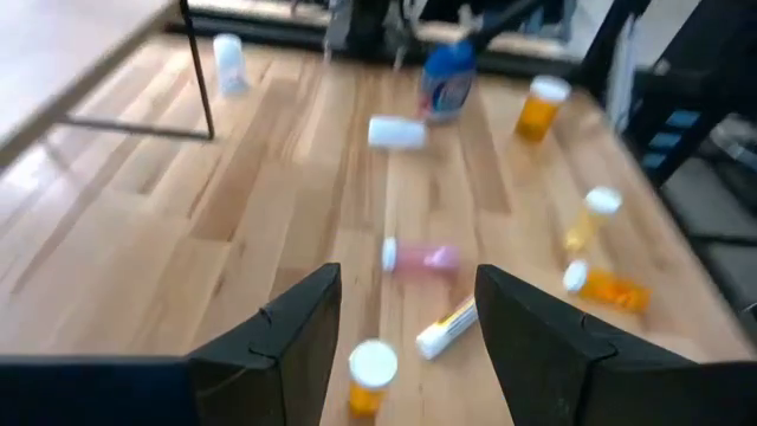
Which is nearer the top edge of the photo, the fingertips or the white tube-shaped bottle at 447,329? The fingertips
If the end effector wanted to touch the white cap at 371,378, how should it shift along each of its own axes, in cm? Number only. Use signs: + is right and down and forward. -1.5, 9.7, 6.8
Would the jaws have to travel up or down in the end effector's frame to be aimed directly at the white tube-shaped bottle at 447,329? down
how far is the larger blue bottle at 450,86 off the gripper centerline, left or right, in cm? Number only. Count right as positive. 7.1
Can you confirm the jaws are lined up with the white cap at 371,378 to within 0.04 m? No
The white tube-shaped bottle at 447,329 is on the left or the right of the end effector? right
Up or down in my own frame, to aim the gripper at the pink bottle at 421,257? down
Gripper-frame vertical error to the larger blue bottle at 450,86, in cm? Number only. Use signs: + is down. -4.5
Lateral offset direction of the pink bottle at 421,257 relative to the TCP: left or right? right
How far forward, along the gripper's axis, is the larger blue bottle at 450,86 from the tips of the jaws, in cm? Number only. 38.5
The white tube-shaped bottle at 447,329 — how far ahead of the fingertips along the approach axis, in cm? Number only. 13.8
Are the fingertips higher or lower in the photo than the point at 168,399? Higher
